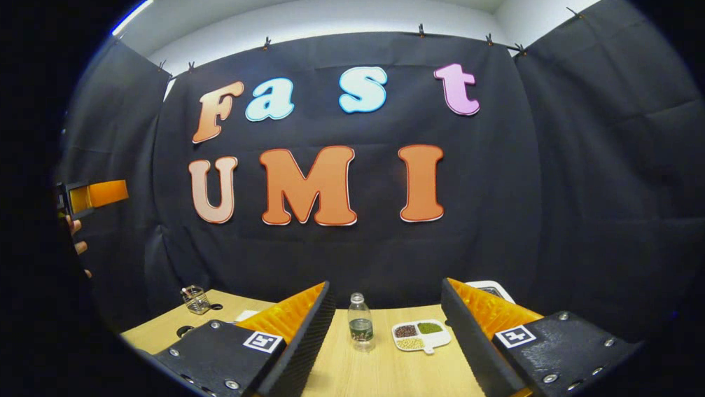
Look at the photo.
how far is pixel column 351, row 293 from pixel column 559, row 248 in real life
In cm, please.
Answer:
Roughly 83.9 centimeters in a straight line.
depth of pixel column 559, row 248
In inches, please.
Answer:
It's about 22.4 inches away.
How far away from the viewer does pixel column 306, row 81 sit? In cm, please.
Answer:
It's 76.3 centimeters away.
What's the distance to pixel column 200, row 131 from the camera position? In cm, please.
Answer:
Close to 78.9 centimeters.
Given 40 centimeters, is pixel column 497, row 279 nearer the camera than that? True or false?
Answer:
False.
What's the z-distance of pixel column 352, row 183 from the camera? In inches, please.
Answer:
Somewhere near 29.7 inches.
